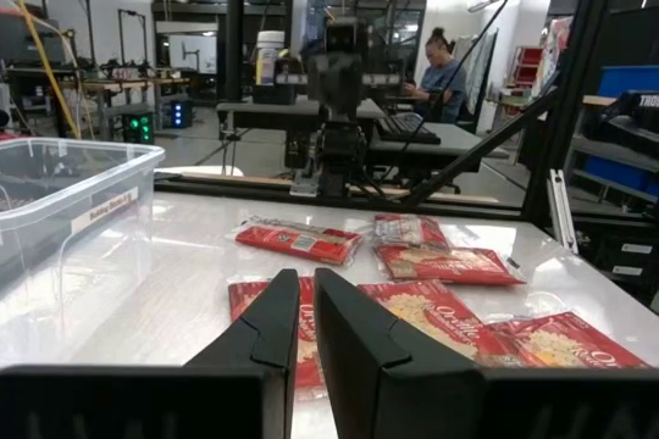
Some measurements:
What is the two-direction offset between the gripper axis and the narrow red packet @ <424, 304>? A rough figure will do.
It's 15cm right and 17cm down.
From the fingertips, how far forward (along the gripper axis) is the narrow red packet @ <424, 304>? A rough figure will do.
Still 27cm.
